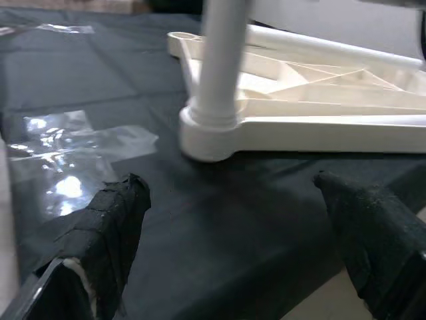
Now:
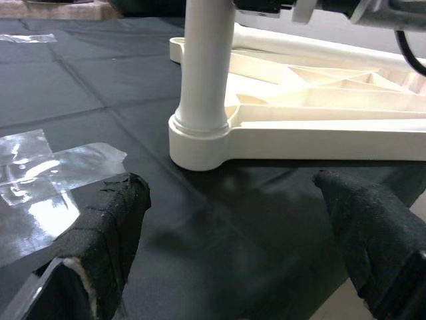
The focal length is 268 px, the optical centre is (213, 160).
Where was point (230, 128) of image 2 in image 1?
[239, 121]
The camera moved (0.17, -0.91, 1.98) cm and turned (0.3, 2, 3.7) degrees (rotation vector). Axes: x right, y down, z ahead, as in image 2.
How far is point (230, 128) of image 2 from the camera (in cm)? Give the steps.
Same point in image 1: (239, 121)
Lens distortion: small
With the camera's turn undone = (239, 121) rotated by (-0.3, -2, -3.7) degrees = (227, 121)
Disparity in y = 121 - 128 = -7 px, too small to triangulate
Depth by eye ≈ 23.2 cm
